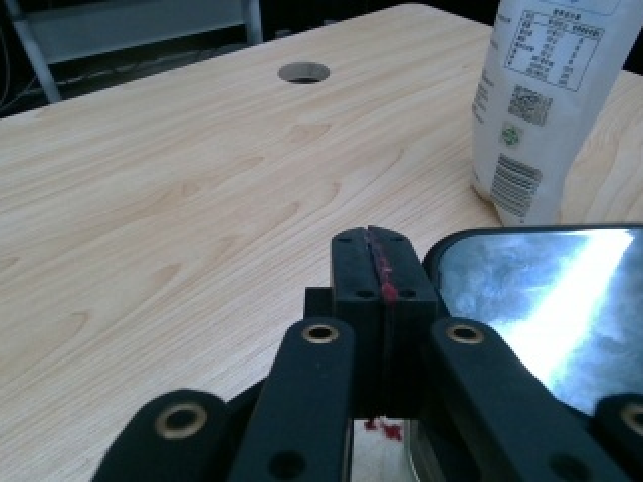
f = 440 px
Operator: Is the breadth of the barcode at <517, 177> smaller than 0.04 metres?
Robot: Yep.
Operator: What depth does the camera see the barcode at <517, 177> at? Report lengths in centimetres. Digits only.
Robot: 24.1
